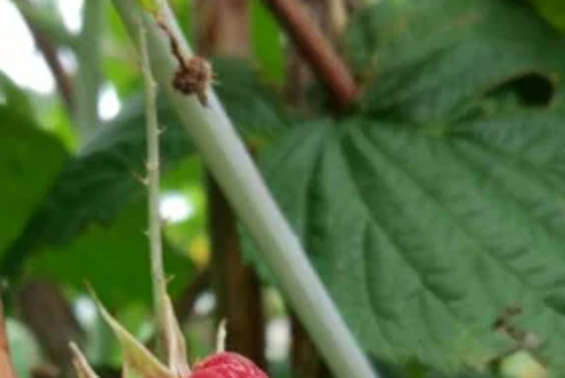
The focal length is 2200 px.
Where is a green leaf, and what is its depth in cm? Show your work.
Position in the image: (126, 162)
Edge pixels: (3, 263), (261, 81)
Size in the image = √((261 - 3)² + (263 - 81)²) = 316 px
Actual size ≈ 3.5 cm
Distance from the camera = focal length × actual size / size in the image = 2200 × 3.5 / 316 = 24.4 cm
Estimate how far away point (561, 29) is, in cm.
24.4
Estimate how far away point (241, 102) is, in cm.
24.0
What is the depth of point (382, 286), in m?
0.217
